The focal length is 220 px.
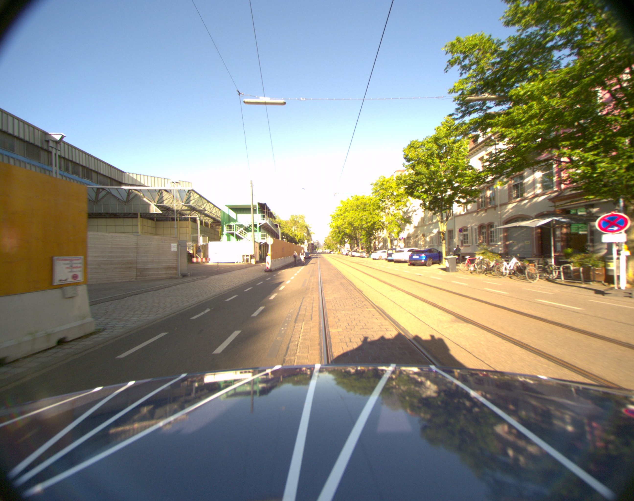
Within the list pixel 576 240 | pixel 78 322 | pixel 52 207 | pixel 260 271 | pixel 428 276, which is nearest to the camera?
pixel 52 207

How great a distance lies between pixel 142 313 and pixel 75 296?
2.37 m

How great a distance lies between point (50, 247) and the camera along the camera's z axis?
3.99 meters

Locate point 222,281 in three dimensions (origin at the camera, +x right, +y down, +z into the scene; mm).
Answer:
(-5760, 1724, 13348)

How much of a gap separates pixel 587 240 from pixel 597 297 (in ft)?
29.4

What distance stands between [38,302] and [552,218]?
16.9 metres

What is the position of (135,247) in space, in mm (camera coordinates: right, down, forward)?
(-9731, -275, 11853)

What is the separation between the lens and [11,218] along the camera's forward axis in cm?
347

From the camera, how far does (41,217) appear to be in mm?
3846

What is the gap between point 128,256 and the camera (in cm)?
1163

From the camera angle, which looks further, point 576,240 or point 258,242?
point 258,242

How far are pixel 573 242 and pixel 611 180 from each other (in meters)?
8.56

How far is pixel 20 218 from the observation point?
358 cm

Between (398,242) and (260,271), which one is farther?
(398,242)

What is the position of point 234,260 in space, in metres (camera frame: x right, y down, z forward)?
(-11.10, 1.05, 29.56)

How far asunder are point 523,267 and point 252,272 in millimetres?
17942

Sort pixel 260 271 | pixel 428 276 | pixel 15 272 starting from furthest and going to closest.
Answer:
pixel 260 271, pixel 428 276, pixel 15 272

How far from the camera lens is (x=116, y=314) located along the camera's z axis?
6.50 metres

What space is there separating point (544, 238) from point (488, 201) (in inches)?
229

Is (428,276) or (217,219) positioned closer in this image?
(428,276)

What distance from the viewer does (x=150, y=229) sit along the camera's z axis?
30.0 meters

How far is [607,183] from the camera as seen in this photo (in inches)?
297

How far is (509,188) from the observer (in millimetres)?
17394
